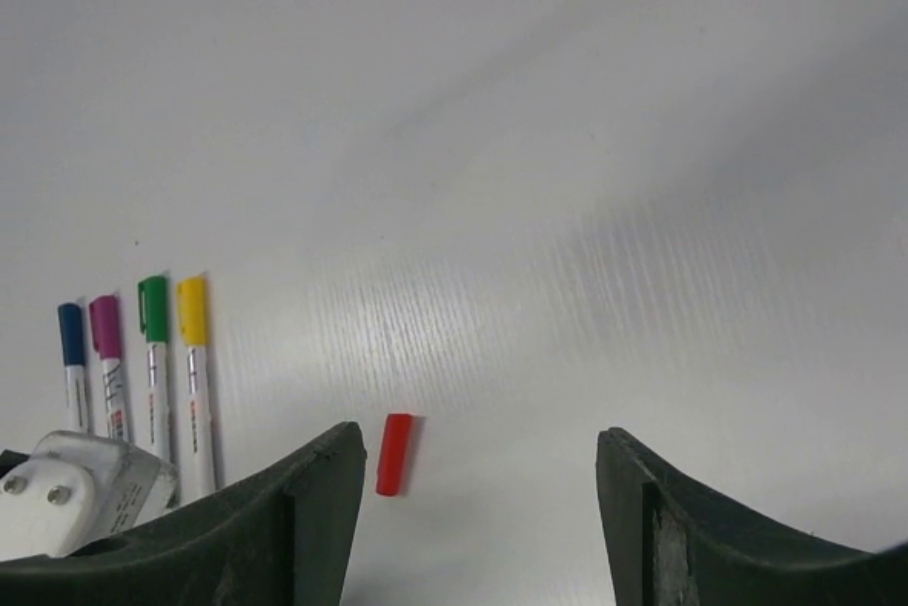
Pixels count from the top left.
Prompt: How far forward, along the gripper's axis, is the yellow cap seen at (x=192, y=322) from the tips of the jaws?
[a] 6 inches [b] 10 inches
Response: [a] 6 inches

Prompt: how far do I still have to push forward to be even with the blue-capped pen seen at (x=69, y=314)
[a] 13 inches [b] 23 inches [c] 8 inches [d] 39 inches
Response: [c] 8 inches

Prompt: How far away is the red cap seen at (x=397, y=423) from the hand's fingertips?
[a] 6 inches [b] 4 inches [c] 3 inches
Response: [a] 6 inches

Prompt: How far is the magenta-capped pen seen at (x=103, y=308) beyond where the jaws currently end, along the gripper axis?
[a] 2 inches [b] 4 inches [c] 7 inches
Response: [c] 7 inches

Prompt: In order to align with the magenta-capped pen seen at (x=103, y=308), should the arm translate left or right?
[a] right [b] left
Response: [b] left

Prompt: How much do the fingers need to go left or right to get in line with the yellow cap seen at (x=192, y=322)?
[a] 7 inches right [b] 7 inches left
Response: [b] 7 inches left

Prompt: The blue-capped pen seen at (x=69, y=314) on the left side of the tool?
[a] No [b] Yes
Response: [b] Yes

